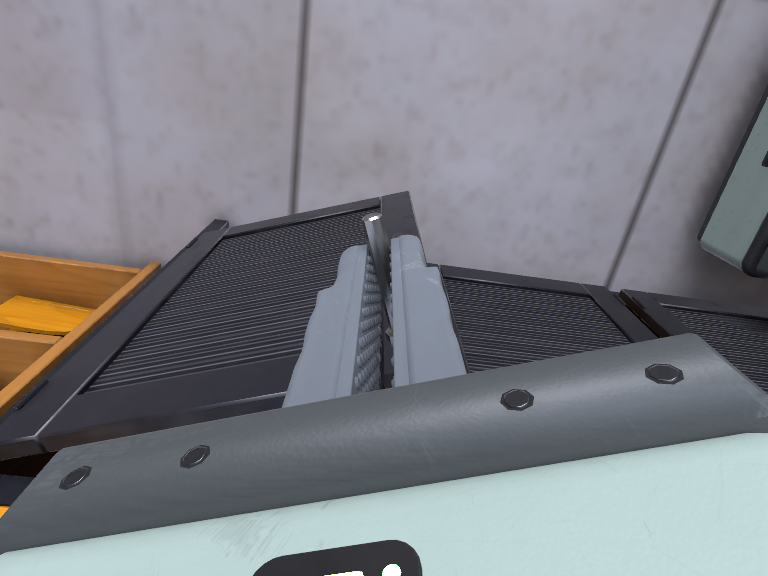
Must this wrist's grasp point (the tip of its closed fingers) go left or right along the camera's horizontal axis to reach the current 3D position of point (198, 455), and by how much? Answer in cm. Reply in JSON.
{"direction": "left", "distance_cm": 3.0}

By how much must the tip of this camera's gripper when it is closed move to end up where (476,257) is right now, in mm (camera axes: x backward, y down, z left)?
(-786, -57, -195)

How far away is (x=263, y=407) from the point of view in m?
0.337

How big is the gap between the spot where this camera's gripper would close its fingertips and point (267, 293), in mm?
359

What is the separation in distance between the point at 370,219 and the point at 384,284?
27mm

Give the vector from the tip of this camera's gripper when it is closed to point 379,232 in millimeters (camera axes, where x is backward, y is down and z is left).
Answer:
(15, -13, 2)

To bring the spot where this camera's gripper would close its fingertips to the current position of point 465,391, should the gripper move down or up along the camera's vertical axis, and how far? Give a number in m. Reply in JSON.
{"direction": "down", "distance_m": 0.024}

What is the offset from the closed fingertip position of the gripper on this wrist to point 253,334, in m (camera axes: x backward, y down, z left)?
(-0.251, 0.052, 0.125)

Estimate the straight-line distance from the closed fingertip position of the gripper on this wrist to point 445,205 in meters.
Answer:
0.764

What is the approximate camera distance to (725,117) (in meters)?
0.854

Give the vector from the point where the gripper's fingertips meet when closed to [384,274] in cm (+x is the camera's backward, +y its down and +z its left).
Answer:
(0.8, 0.3, 0.1)

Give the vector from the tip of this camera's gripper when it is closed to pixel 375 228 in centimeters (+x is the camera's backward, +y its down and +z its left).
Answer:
(1.6, -1.4, 0.4)

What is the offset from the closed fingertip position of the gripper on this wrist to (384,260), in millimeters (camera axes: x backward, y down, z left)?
(11, -2, 1)

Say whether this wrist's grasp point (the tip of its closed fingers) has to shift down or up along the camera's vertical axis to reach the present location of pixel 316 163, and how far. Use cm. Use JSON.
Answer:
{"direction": "up", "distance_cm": 23.2}

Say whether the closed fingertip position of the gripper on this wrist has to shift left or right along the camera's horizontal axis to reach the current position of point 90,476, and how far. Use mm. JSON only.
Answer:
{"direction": "left", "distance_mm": 48}

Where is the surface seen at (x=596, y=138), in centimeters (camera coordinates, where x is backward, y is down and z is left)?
(-86.9, -28.3, -40.2)

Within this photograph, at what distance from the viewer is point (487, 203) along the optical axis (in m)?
0.921

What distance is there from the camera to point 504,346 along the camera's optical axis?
61.7 centimetres
